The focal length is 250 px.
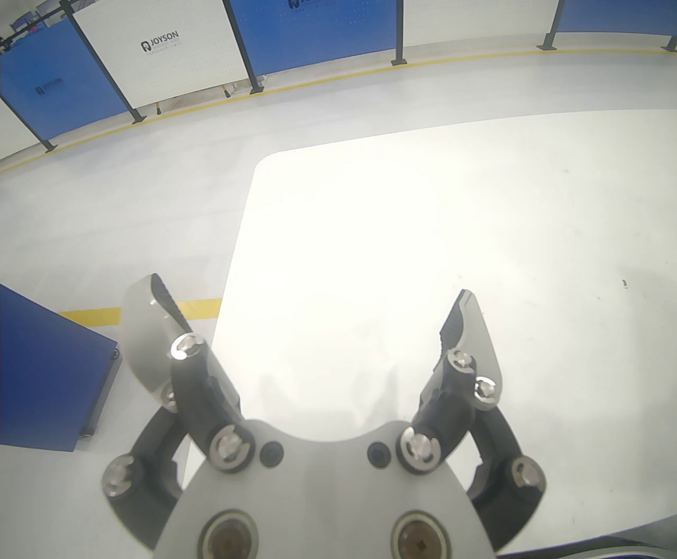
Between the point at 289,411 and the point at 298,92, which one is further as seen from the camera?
the point at 298,92

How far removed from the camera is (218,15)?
206.4 cm

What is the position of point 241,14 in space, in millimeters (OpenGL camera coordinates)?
(-768, 2326, -2060)

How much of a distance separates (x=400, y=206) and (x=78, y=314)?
1.82 meters

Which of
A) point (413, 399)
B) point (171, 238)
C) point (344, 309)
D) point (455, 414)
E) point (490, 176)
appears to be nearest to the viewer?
point (455, 414)

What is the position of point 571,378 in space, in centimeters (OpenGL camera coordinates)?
(22.7, -9.3, -22.2)

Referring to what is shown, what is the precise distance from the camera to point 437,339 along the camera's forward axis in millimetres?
265

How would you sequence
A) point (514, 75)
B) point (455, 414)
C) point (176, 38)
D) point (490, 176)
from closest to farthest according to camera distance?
1. point (455, 414)
2. point (490, 176)
3. point (514, 75)
4. point (176, 38)

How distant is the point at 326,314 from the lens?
0.30 meters

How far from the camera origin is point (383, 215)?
1.245 feet

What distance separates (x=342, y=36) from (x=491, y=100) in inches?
58.79

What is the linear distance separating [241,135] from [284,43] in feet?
3.54

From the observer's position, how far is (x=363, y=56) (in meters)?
2.49

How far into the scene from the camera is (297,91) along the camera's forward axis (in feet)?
7.93

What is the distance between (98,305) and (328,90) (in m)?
2.49

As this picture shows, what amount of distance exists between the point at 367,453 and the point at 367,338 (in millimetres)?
222

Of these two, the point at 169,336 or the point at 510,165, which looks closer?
the point at 169,336

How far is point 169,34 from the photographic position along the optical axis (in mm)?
2171

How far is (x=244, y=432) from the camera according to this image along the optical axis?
2.40 inches

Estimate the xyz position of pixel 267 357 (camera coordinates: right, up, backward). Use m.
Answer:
(-0.069, -0.088, -0.286)

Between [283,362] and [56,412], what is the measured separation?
126.2cm

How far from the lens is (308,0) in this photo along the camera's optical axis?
6.509ft

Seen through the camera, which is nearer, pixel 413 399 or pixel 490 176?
pixel 413 399
